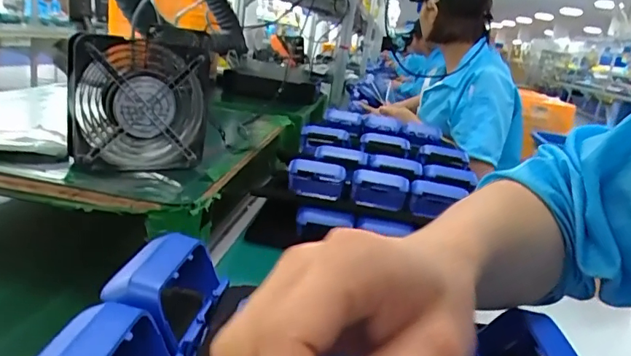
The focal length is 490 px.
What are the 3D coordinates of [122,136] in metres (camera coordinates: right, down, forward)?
(-0.221, -0.048, 0.561)

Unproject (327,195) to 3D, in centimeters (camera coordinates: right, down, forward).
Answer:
(1.8, 2.5, 73.2)

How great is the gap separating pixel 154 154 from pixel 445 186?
1.294ft

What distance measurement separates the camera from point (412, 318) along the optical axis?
18.3 centimetres

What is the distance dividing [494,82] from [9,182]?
40.73 inches

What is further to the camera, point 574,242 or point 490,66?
point 490,66

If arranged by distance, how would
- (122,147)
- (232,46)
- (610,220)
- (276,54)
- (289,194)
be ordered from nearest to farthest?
1. (610,220)
2. (122,147)
3. (289,194)
4. (232,46)
5. (276,54)

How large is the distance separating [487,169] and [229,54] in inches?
34.08

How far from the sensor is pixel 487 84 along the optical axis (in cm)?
117.5

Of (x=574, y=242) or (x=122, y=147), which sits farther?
(x=122, y=147)

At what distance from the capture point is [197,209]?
1.682 feet

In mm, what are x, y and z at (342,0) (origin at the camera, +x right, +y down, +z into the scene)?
(100, -649, 1800)

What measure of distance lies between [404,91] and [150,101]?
2375mm

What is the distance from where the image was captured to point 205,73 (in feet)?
1.979

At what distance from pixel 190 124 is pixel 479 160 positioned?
83.5 centimetres

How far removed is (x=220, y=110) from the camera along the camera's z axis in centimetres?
109.5

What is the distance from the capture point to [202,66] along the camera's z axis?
591 mm

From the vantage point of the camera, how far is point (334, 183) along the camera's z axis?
2.370ft

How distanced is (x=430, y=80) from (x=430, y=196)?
75.2 centimetres

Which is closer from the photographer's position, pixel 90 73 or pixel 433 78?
pixel 90 73

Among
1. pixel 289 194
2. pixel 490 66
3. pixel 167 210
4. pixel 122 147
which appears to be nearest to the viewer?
pixel 167 210

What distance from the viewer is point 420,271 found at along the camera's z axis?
182 millimetres

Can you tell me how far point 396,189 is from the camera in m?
0.691
